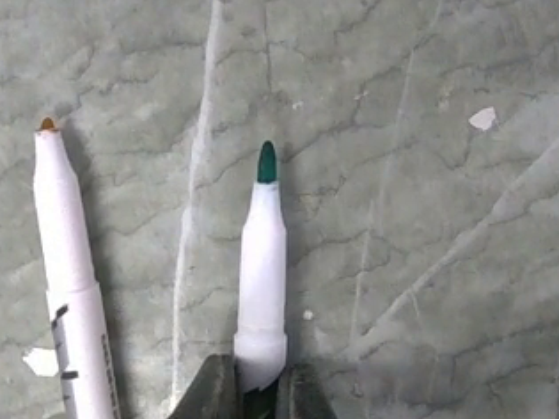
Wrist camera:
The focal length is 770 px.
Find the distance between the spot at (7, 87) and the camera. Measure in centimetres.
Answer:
about 14.5 cm
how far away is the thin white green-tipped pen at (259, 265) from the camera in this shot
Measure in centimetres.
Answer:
about 14.0 cm
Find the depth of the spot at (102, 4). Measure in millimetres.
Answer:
about 139 mm
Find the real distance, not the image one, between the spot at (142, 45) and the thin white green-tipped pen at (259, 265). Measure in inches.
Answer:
about 1.7 in
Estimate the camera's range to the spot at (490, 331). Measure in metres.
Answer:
about 0.143 m
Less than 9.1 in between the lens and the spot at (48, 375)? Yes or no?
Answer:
yes
